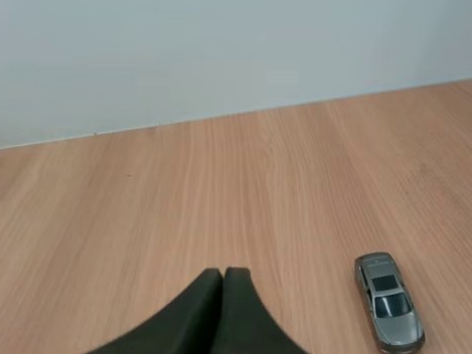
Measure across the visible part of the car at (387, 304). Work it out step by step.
Real span ≈ 2.7 cm
Edges: (366, 311), (410, 297)
Span in pixels = √((410 − 366)² + (311 − 297)²) = 46 px
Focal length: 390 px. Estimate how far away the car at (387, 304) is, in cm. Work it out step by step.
Depth = focal length × real span ÷ span in pixels = 390 × 2.7 ÷ 46 = 22.9 cm
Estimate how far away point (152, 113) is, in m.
0.48
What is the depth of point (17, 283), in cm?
29.7
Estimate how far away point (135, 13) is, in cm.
40.6
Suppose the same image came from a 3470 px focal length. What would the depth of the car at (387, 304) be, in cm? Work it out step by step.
Depth = focal length × real span ÷ span in pixels = 3470 × 2.7 ÷ 46 = 203.7 cm
